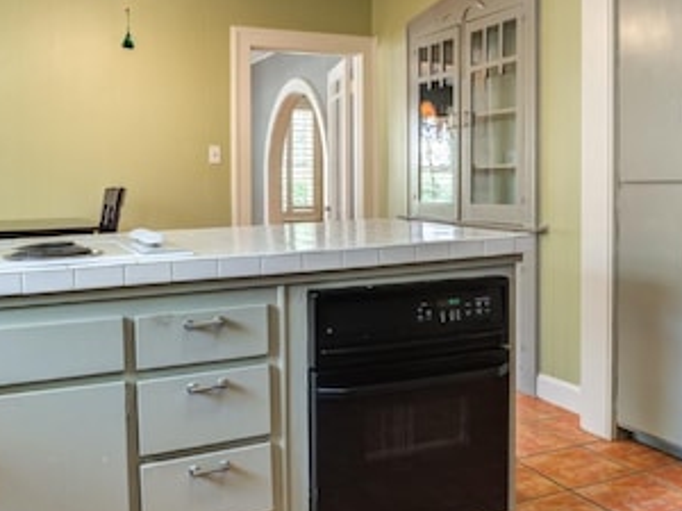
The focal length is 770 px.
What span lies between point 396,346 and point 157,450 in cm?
65

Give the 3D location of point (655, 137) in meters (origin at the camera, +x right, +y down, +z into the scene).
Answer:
(1.23, -0.46, 2.90)

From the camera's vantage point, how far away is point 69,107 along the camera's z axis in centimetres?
471

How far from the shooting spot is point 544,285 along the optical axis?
3.85 meters

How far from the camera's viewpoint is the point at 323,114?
6665mm

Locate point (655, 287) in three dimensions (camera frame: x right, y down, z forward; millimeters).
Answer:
(1241, 119, 2991)

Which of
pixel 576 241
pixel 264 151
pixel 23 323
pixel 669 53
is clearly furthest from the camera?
pixel 264 151

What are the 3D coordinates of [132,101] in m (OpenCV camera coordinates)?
(-1.31, -0.99, 4.84)

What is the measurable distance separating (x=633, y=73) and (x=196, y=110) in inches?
116

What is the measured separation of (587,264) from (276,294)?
1809 mm

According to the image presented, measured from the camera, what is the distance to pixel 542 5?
11.9 ft

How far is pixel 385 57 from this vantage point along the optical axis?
17.1ft

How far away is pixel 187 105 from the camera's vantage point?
497 cm

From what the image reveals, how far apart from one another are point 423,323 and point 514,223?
6.50ft

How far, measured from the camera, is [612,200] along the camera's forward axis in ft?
10.3

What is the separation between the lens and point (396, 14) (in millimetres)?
5023

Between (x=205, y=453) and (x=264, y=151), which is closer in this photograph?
(x=205, y=453)

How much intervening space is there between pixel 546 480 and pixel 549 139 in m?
1.62

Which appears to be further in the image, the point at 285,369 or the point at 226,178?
the point at 226,178

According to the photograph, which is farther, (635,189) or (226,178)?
(226,178)

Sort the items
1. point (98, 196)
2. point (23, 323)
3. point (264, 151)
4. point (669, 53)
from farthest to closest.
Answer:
point (264, 151) → point (98, 196) → point (669, 53) → point (23, 323)

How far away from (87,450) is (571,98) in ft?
8.61

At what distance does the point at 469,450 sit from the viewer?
2.26 metres
